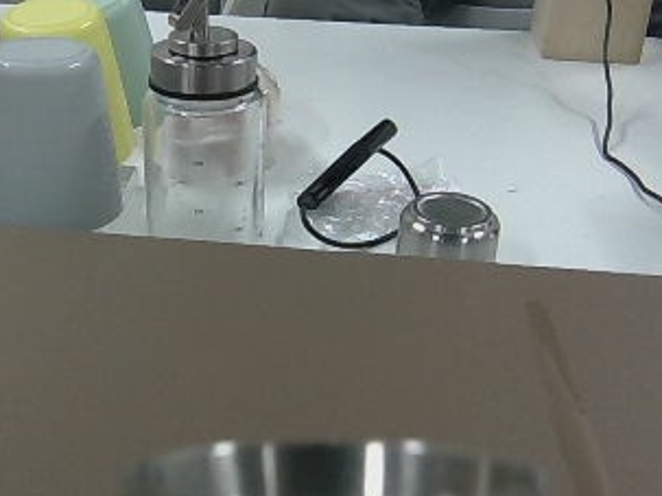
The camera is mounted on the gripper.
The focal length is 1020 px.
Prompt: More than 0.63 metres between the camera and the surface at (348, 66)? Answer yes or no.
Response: Yes

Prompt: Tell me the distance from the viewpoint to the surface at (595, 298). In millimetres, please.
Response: Close to 419 millimetres.

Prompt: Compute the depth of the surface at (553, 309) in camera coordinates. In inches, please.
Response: That's 16.1 inches.

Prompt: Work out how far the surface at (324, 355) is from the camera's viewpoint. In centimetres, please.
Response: Close to 37.1 centimetres.

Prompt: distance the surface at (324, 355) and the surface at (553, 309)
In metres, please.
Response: About 0.098 metres.

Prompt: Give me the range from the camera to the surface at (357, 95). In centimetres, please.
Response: The camera is 89.7 centimetres from the surface at (357, 95).

